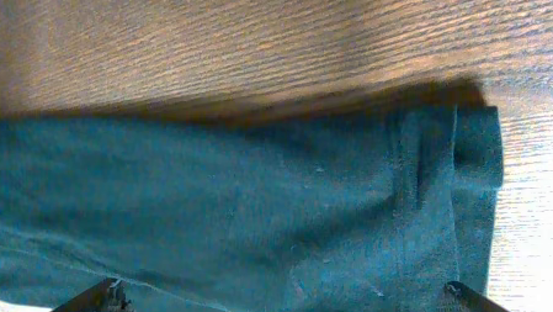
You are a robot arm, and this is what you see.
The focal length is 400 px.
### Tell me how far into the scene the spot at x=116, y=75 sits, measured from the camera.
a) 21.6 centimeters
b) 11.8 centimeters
a) 21.6 centimeters

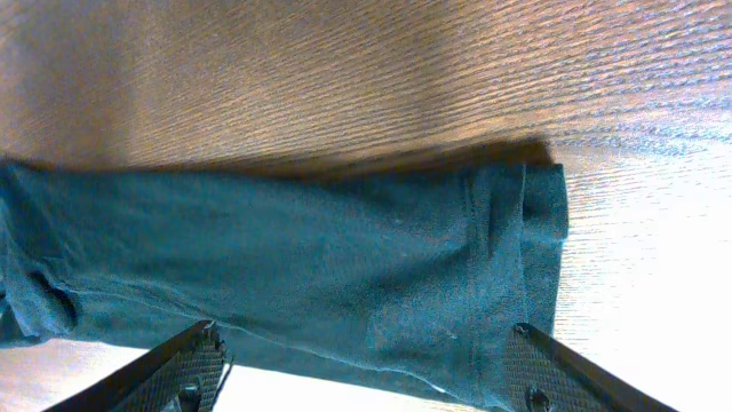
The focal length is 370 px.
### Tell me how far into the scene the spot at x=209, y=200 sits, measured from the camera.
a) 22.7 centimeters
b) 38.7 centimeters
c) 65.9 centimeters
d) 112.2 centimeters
a) 22.7 centimeters

